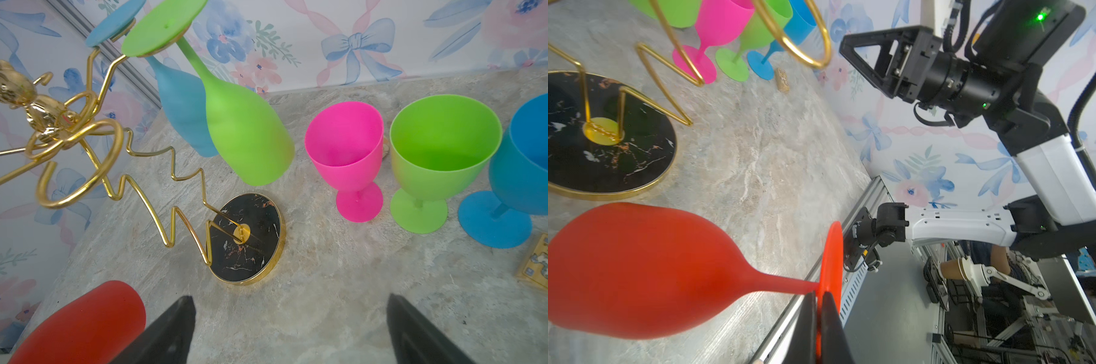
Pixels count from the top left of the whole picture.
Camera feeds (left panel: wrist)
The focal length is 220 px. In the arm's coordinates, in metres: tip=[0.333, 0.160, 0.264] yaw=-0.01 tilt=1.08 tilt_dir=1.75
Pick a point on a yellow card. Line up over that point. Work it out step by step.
Yellow card: at (545, 268)
Where the gripper would land: (352, 326)
Error right in the picture ~ 0.219 m
Error up in the picture ~ 0.047 m
Picture right, in the arm's axes = (cos(yaw), sin(yaw)) = (cos(-0.01), sin(-0.01)) = (1.000, -0.010)
Picture up, in the arm's axes = (-sin(yaw), cos(yaw)) = (0.010, 1.000)
Move = error right * picture right + error up * picture up = 0.219 * (1.000, -0.010) + 0.047 * (0.010, 1.000) = (0.219, 0.045) m
New position = tip + move = (0.333, 0.160) + (0.219, 0.045) = (0.552, 0.205) m
Length of the move = sqrt(0.219**2 + 0.045**2) = 0.224 m
Lined up already (within 0.02 m)? 0.224 >= 0.02, so no
